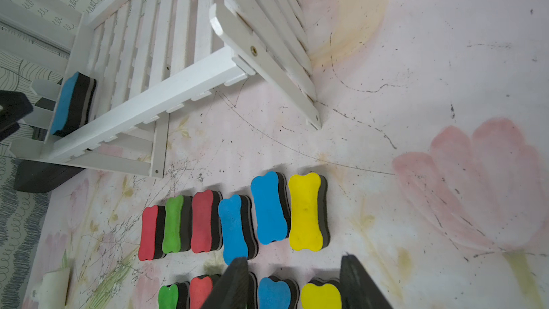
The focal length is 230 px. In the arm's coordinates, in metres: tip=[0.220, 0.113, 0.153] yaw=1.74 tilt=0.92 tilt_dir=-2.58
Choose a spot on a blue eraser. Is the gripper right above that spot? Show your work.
Blue eraser: pixel (271, 206)
Going straight down, the gripper lands at: (360, 247)
Error right in the image ≈ -0.090 m
Error up in the image ≈ 0.038 m
Image right, in the arm's axes = (cos(yaw), sin(yaw)) = (cos(1.74), sin(1.74)) = (-0.168, 0.986)
Image up, in the arm's axes = (-sin(yaw), cos(yaw)) = (-0.986, -0.168)
Move = error right * image right + error up * image up = -0.090 * (-0.168, 0.986) + 0.038 * (-0.986, -0.168) = (-0.022, -0.095) m
Target = tip + move = (0.220, 0.113) + (-0.022, -0.095) = (0.198, 0.018) m
Distance to move = sqrt((-0.022)^2 + (-0.095)^2) = 0.098 m
Lined up (within 0.02 m)? 0.098 >= 0.02, so no
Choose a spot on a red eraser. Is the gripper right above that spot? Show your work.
Red eraser: pixel (152, 231)
Going straight down, the gripper lands at: (360, 247)
Error right in the image ≈ -0.294 m
Error up in the image ≈ 0.012 m
Image right, in the arm's axes = (cos(yaw), sin(yaw)) = (cos(1.74), sin(1.74)) = (-0.168, 0.986)
Image up, in the arm's axes = (-sin(yaw), cos(yaw)) = (-0.986, -0.168)
Move = error right * image right + error up * image up = -0.294 * (-0.168, 0.986) + 0.012 * (-0.986, -0.168) = (0.038, -0.292) m
Target = tip + move = (0.220, 0.113) + (0.038, -0.292) = (0.258, -0.179) m
Distance to move = sqrt(0.038^2 + (-0.292)^2) = 0.294 m
Lined up (within 0.02 m)? 0.294 >= 0.02, so no
